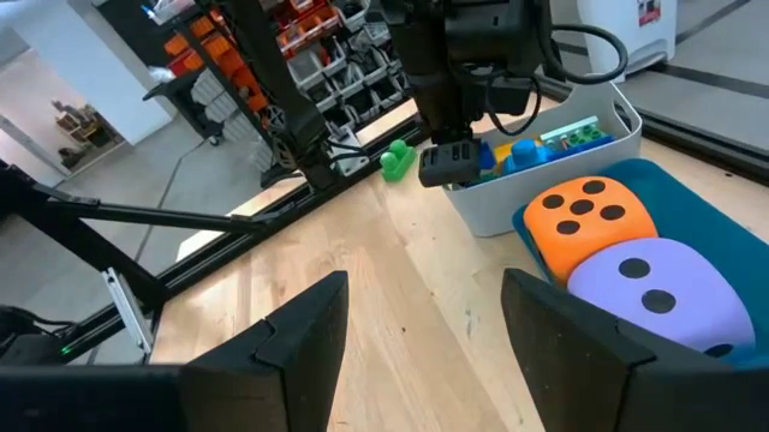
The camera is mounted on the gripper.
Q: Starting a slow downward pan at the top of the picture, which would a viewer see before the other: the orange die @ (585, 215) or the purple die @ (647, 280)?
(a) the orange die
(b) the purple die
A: (a)
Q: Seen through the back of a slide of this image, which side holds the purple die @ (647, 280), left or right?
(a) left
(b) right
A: (a)
